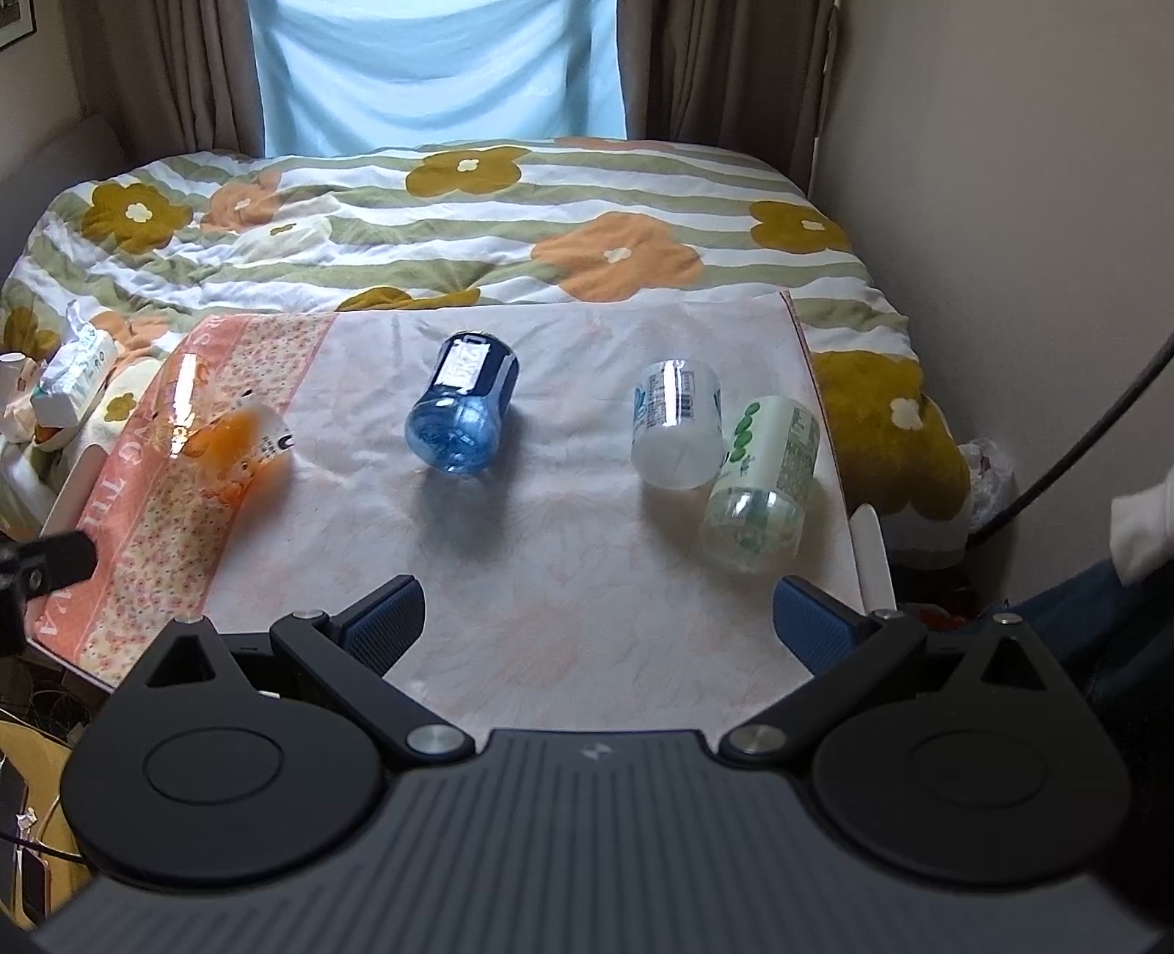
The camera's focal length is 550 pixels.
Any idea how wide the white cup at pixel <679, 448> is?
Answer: Around 5.7cm across.
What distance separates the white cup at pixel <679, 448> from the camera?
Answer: Close to 35.0cm.
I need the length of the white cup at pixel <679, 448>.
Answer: Somewhere around 8.9cm.
